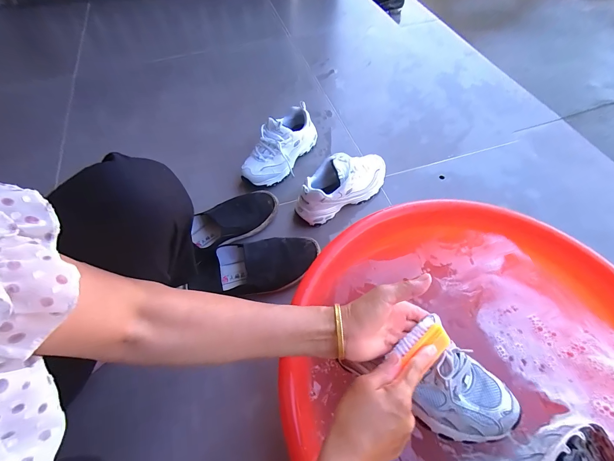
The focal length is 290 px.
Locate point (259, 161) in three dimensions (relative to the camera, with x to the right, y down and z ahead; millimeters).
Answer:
(-117, -170, 724)

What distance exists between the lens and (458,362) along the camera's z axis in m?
0.390

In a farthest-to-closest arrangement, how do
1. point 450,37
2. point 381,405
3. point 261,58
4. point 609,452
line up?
point 450,37 > point 261,58 > point 609,452 > point 381,405

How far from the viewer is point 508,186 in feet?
2.442

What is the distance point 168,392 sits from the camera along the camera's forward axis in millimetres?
502

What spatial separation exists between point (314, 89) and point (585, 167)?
0.867 meters

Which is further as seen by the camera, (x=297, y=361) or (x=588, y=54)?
(x=588, y=54)

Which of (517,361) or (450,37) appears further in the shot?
(450,37)

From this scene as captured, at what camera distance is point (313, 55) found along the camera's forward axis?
1087mm

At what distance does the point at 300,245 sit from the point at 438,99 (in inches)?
27.37

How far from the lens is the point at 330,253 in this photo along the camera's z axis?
474mm

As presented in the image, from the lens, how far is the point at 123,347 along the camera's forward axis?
0.274 meters

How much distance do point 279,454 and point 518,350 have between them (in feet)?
1.358

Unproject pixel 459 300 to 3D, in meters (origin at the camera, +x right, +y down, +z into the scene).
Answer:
(0.242, 0.111, 0.468)

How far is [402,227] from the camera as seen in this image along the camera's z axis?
52.7 cm

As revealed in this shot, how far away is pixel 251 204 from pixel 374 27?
1.031m

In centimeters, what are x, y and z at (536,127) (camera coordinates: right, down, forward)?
(80.2, -36.1, 102.9)

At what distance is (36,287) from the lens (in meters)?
0.177

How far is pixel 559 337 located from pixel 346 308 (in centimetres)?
37.2

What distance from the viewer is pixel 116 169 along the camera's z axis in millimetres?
273

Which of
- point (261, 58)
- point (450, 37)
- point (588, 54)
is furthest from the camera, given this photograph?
point (588, 54)

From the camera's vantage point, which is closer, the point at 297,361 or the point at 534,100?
the point at 297,361

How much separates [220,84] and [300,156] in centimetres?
53.0
